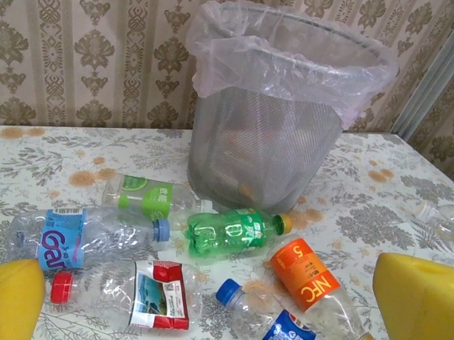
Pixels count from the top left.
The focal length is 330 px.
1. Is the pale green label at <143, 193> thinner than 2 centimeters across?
No
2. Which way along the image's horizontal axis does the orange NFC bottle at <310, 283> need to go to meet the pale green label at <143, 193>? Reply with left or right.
Left
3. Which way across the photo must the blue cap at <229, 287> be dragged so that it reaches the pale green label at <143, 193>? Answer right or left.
Left
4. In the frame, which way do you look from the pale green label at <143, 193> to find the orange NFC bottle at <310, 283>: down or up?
Down
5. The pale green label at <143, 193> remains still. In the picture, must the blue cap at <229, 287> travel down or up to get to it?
Up
